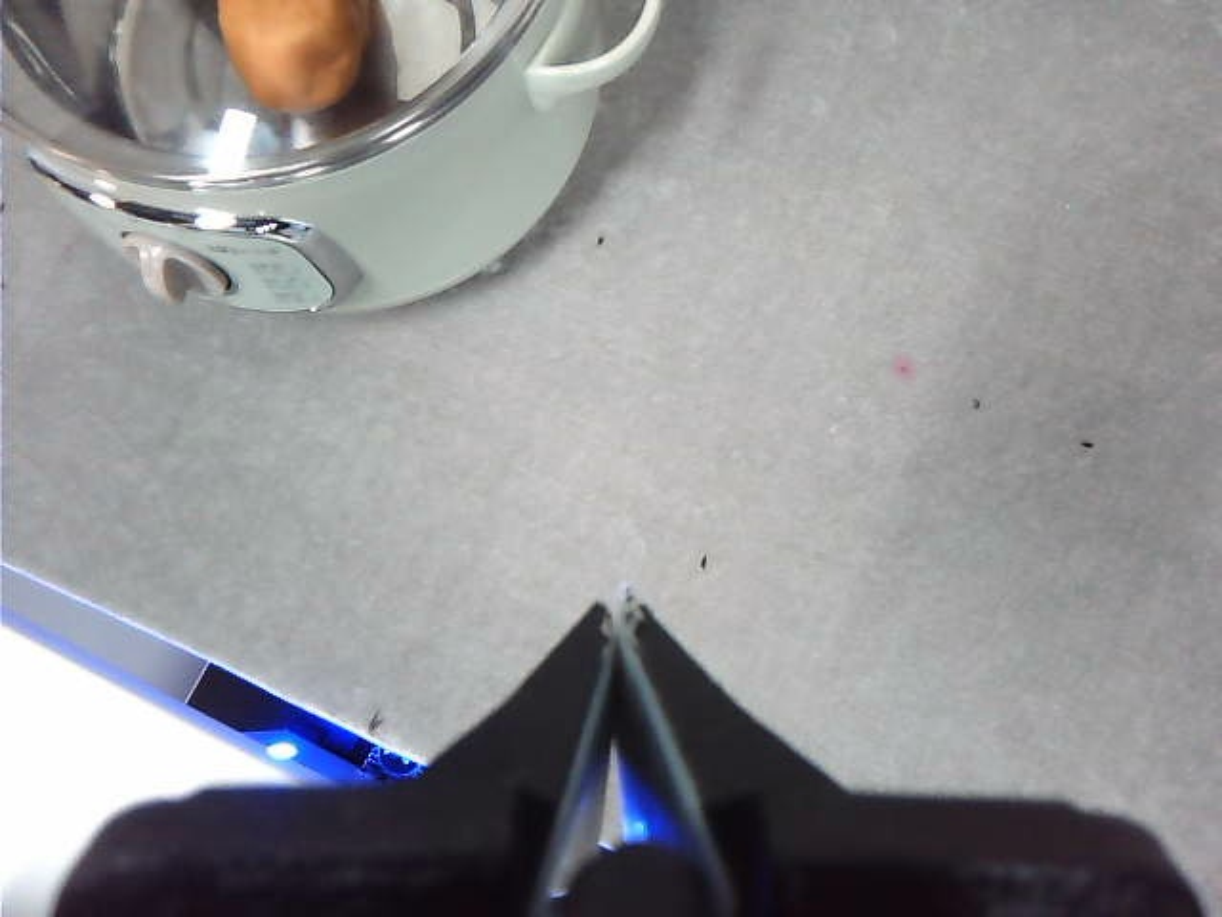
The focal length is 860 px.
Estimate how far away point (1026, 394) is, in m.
0.410
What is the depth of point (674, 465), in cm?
40.7
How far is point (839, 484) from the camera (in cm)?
40.4
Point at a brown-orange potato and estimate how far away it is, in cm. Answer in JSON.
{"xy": [291, 48], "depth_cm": 33.9}
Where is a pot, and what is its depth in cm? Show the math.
Position in the image: (365, 213)
Edges: (23, 156), (579, 156)
Apparent span = 579 - 23 = 556 px
Actual span ≈ 21.2 cm
Distance = focal length × actual span / apparent span = 860 × 21.2 / 556 = 32.8 cm
